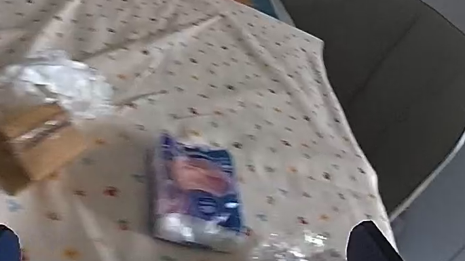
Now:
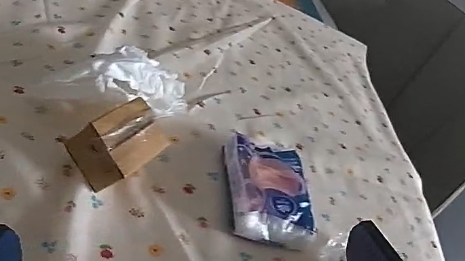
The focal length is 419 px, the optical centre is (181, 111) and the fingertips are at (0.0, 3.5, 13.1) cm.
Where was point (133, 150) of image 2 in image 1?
[45, 153]
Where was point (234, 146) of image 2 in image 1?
[158, 147]
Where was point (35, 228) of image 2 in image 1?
out of view
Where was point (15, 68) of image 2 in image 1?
out of view
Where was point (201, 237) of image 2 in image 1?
[120, 240]
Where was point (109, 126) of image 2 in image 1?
[19, 130]
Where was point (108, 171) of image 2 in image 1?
[21, 175]
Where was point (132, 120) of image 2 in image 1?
[42, 123]
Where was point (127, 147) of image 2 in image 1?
[39, 150]
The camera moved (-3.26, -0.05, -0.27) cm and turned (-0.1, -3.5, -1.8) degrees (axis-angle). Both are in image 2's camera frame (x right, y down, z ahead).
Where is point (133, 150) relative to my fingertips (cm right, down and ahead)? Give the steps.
In image 1: (45, 153)
Lens distortion: too large to triangulate
Estimated depth ≈ 20.7 cm
Right of the camera = (x − centre x) × depth ÷ focal length = (133 − 181) × 20.7 ÷ 419 = -2.4 cm
Down from the camera = (y − centre y) × depth ÷ focal length = (150 − 111) × 20.7 ÷ 419 = 1.9 cm
Offset = (right, down, depth) − fingertips = (-2.4, 1.9, 20.7) − (0.0, 3.5, 13.1) = (-2.4, -1.6, 7.6) cm
Is that point where the fingertips would close? no
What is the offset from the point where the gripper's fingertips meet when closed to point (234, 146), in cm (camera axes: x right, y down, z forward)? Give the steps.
In image 1: (158, 147)
Lens distortion: small
With the camera's turn undone = (158, 147) rotated by (0.1, 3.5, 1.8) degrees = (183, 146)
Disparity in x = 183 − 234 = -51 px
Pixels from centre = 183 − 181 = 2 px
Depth = (focal length × move right − pixels from centre × move ahead) ÷ disparity = (419 × (-3.26) − 2 × (-0.27)) ÷ (-51) = (-1365.94 − (-0.54)) ÷ (-51) = -1365.4 ÷ (-51) = 26.8 cm
Right of the camera = (x − centre x) × depth ÷ focal length = (234 − 181) × 26.8 ÷ 419 = 3.4 cm
Down from the camera = (y − centre y) × depth ÷ focal length = (146 − 111) × 26.8 ÷ 419 = 2.2 cm
Offset = (right, down, depth) − fingertips = (3.4, 2.2, 26.8) − (0.0, 3.5, 13.1) = (3.4, -1.3, 13.7) cm
Is that point where the fingertips would close? no
